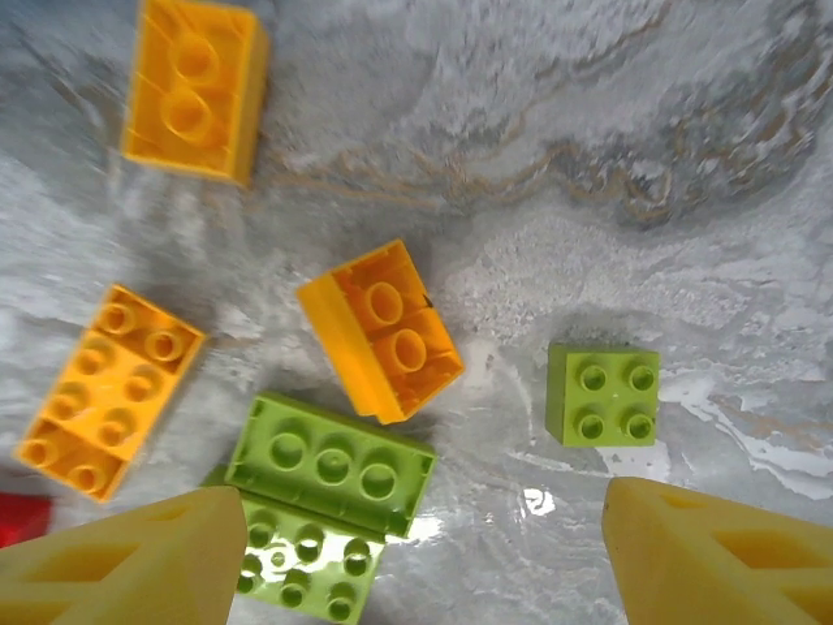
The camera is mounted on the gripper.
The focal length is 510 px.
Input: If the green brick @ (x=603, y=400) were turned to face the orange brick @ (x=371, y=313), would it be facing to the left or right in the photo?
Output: Left.
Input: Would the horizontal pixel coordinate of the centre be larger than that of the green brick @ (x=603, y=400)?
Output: No.
